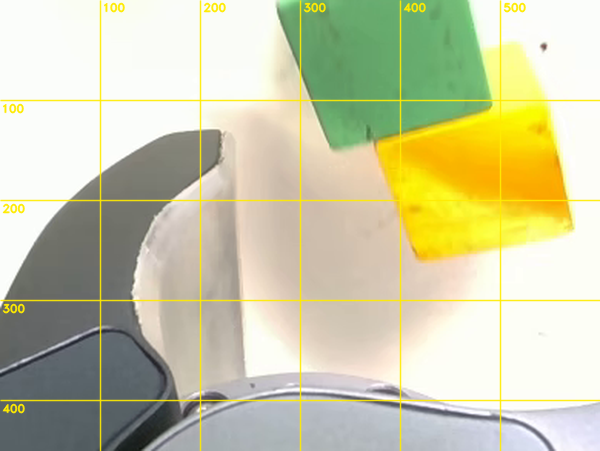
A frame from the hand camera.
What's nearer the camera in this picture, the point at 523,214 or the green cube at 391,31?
green cube at 391,31
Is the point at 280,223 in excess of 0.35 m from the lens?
no
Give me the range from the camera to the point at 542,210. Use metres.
0.159
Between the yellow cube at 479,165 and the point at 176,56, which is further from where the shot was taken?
point at 176,56
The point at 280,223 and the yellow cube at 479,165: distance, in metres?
0.086
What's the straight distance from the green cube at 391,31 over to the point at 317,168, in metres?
0.075
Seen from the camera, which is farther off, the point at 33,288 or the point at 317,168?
point at 317,168
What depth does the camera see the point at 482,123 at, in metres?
0.147
